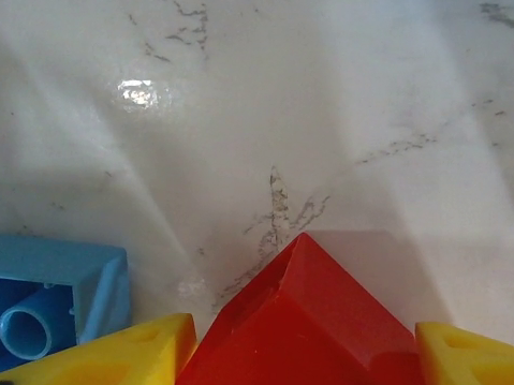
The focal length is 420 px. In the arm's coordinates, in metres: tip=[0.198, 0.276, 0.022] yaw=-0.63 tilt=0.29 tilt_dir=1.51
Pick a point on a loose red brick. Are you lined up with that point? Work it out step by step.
Loose red brick: at (303, 305)
Going straight down, the gripper lands at: (305, 342)
Error right in the picture ≈ 0.002 m
Error up in the picture ≈ 0.018 m
Picture right, in the arm's axes = (cos(yaw), sin(yaw)) = (cos(-0.63), sin(-0.63)) = (0.808, -0.589)
Picture up, in the arm's axes = (-sin(yaw), cos(yaw)) = (0.589, 0.808)
Move = error right * picture right + error up * picture up = 0.002 * (0.808, -0.589) + 0.018 * (0.589, 0.808) = (0.012, 0.013) m
Goal = tip + move = (0.198, 0.276) + (0.012, 0.013) = (0.210, 0.289) m
Distance to move = sqrt(0.012^2 + 0.013^2) = 0.018 m
Lined up (within 0.02 m)? 0.018 < 0.02, so yes
